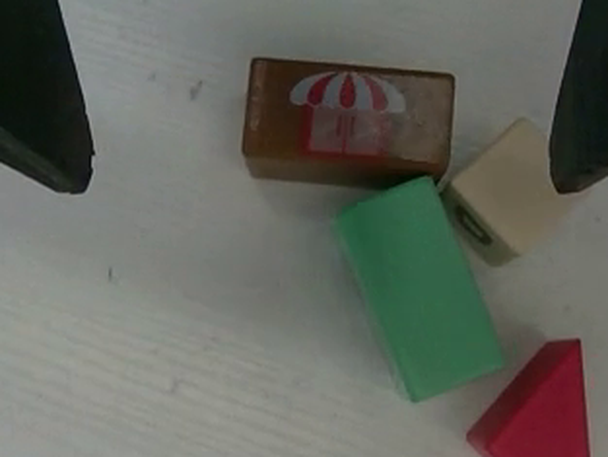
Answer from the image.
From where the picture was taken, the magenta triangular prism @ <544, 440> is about 20.2 cm away.
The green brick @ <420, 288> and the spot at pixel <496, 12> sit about 10.2 cm from each other.
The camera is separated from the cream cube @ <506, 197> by 21.4 cm.
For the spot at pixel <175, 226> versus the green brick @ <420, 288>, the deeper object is the spot at pixel <175, 226>.
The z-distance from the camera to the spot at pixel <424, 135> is 21.8 cm.
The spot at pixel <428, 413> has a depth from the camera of 23.1 cm.
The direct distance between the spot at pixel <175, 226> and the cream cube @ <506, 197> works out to 10.1 cm.
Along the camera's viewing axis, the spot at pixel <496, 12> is 25.4 cm out.
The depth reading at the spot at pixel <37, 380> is 23.5 cm.
